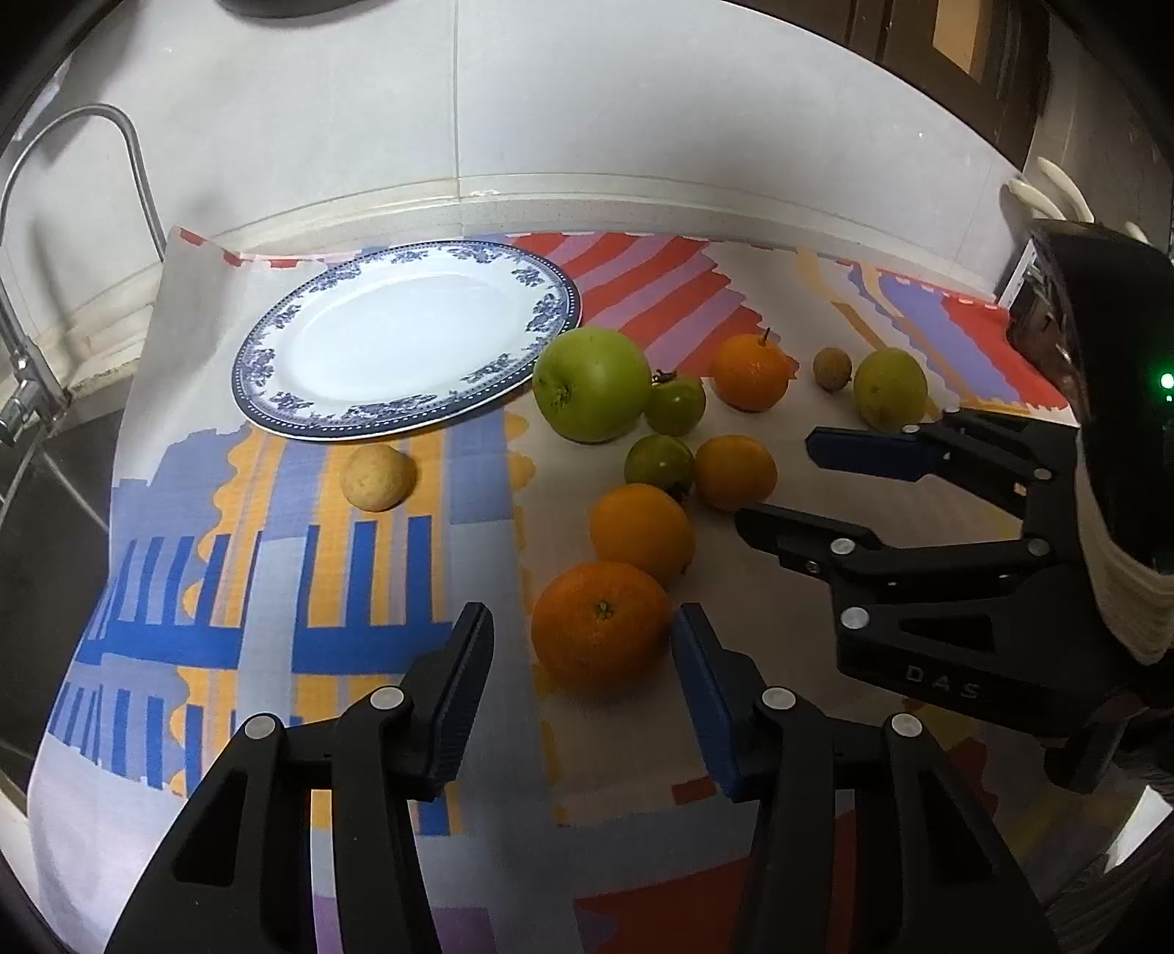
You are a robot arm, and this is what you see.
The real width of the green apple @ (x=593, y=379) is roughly 4.8 cm.
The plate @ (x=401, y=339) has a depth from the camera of 23.8 cm.
